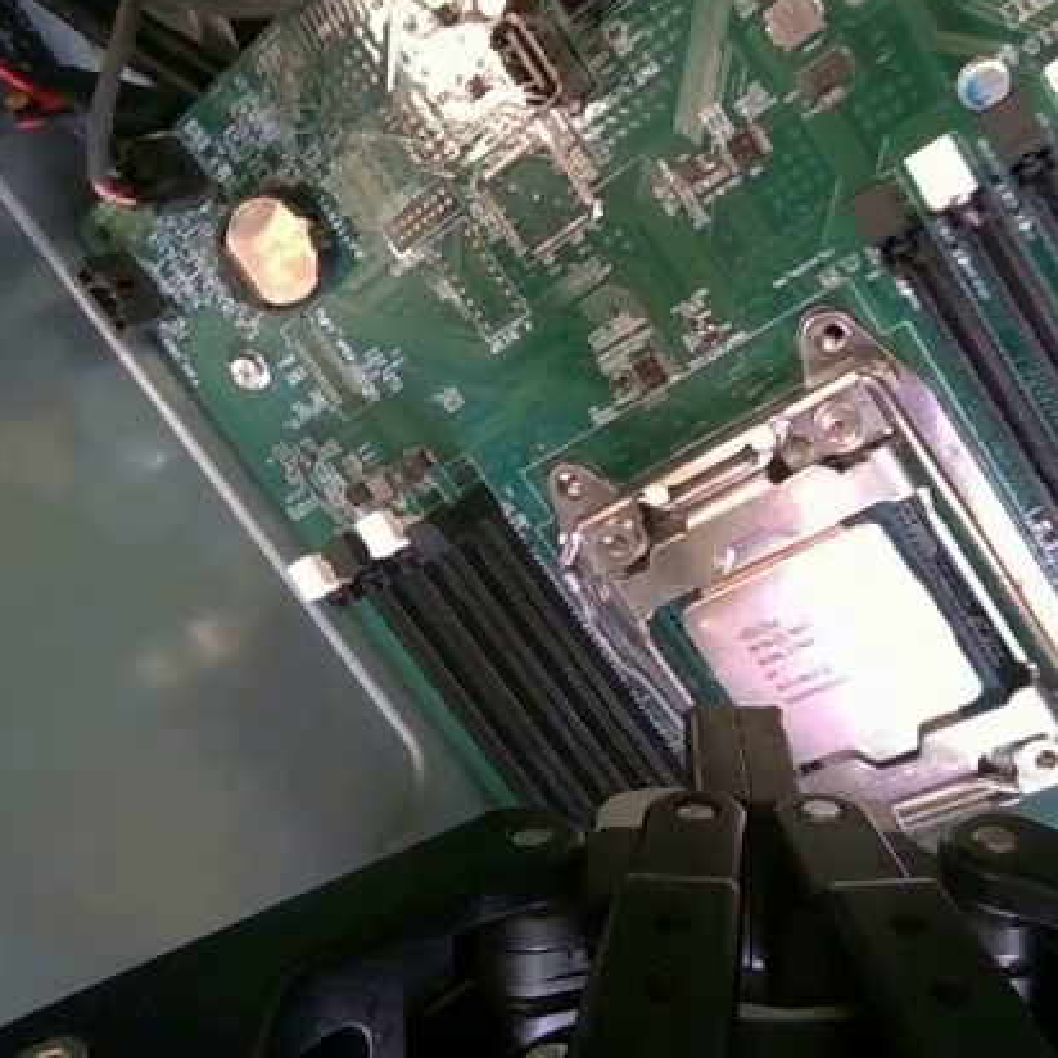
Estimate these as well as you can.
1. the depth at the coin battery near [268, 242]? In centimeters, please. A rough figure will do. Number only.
18
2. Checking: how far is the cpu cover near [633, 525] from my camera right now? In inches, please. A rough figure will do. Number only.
7
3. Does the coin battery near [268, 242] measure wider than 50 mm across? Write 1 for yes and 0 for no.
0
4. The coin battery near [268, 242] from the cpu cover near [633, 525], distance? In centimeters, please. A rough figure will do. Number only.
8
